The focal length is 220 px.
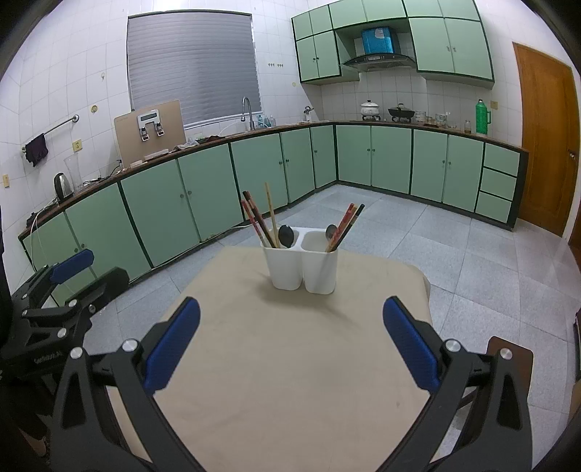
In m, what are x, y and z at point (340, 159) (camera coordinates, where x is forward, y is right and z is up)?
(2.532, 0.591, 0.940)

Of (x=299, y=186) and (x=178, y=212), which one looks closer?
(x=178, y=212)

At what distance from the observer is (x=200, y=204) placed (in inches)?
61.81

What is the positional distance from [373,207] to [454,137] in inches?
42.62

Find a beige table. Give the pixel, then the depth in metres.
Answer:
(291, 363), 0.337 metres

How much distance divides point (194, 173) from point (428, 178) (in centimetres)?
209.8

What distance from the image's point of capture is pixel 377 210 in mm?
1958

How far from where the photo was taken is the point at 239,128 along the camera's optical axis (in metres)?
2.124

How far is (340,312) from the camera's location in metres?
0.422

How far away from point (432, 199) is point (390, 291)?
6.426ft

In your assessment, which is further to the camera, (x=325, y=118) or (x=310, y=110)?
(x=325, y=118)

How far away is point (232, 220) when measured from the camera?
71.91 inches

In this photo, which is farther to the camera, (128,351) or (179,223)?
(179,223)

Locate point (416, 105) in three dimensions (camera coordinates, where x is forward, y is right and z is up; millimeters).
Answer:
(1945, 1443, 1530)

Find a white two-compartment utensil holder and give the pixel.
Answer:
[301,267]

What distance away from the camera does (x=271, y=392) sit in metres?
0.290

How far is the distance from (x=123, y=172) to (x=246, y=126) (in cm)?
147.0

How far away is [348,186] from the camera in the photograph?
2.580 meters

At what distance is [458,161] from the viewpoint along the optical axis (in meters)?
1.531

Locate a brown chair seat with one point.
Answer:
(524, 362)
